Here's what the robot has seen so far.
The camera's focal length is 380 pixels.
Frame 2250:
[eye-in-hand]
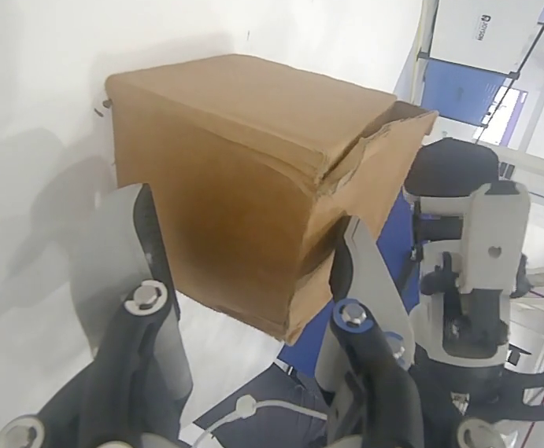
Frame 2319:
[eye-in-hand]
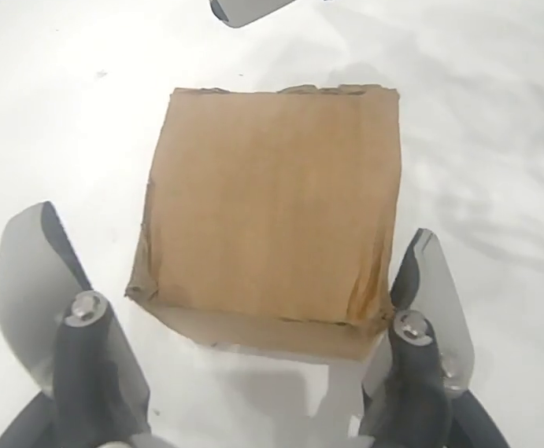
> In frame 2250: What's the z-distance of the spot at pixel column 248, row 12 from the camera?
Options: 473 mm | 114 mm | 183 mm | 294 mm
183 mm
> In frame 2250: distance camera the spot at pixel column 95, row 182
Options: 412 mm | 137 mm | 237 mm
137 mm
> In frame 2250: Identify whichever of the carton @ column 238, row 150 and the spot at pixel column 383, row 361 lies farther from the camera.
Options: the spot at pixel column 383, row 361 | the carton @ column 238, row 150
the carton @ column 238, row 150
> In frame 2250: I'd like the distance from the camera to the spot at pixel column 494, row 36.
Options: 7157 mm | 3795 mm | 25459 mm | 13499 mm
3795 mm
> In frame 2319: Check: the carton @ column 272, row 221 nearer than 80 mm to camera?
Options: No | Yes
No
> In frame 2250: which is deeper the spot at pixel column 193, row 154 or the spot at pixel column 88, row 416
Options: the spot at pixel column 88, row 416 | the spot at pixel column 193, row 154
the spot at pixel column 193, row 154
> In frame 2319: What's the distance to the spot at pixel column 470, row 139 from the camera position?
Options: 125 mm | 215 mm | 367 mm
215 mm
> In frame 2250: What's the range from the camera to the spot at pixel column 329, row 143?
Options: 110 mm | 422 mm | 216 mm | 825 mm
110 mm
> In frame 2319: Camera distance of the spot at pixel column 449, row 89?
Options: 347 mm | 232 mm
232 mm
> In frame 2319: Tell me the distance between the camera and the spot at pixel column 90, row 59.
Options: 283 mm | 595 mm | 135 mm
283 mm
